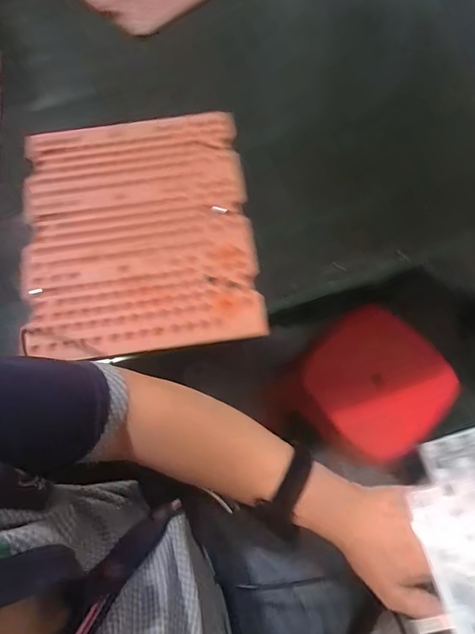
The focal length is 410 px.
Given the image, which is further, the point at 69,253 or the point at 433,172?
the point at 433,172

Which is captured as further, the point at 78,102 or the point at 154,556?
the point at 78,102

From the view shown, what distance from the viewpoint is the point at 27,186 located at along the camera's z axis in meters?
0.608

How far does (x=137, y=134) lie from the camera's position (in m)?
0.658

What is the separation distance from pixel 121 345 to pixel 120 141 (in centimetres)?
33.7

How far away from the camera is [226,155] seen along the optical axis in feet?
2.171

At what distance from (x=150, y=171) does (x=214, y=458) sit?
46.4cm

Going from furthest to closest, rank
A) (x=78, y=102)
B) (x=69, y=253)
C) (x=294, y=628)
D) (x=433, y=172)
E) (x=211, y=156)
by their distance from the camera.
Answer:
(x=433, y=172)
(x=78, y=102)
(x=211, y=156)
(x=69, y=253)
(x=294, y=628)

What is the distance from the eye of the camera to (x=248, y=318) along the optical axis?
1.768ft

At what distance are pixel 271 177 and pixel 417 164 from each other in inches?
12.57

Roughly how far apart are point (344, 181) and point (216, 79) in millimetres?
364

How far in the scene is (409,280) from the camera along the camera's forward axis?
1027mm

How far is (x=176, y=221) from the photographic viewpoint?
0.605 metres

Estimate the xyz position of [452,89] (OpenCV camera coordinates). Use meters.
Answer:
(0.385, -0.406, 0.735)

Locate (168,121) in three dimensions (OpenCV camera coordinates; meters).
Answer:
(-0.113, -0.319, 0.671)

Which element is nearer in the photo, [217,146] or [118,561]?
[118,561]

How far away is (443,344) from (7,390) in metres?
1.122

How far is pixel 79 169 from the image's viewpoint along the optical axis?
639mm

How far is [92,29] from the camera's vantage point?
802 millimetres

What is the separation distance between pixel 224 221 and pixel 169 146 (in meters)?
0.165

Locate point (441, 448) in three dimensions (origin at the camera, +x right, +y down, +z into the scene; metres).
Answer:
(0.178, 0.115, 0.359)

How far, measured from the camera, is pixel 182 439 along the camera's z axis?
1.128ft

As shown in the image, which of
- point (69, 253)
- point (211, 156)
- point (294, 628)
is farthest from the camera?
point (211, 156)
